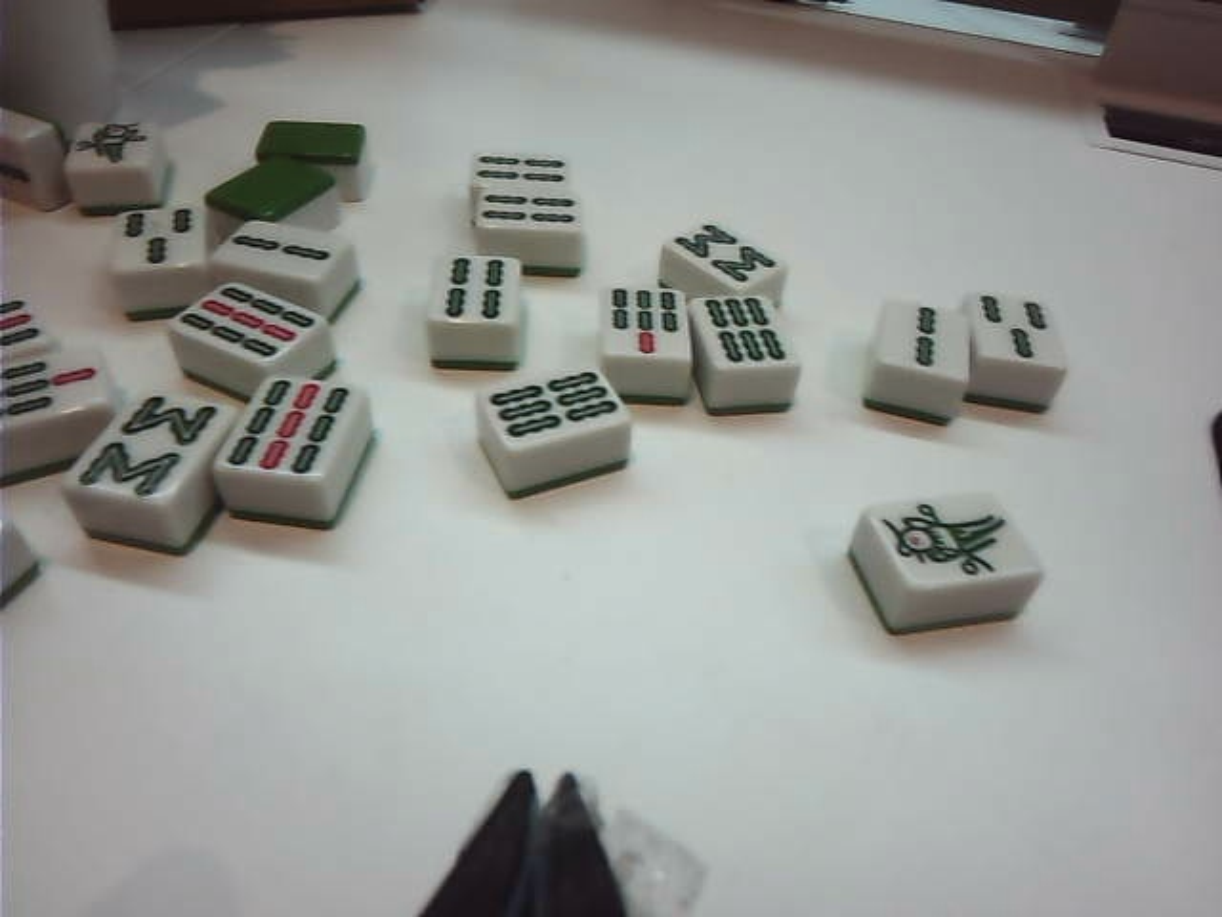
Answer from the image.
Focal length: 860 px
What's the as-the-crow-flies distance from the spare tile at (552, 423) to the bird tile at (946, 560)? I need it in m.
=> 0.124
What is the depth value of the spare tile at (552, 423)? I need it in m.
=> 0.275
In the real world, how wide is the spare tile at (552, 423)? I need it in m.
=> 0.048
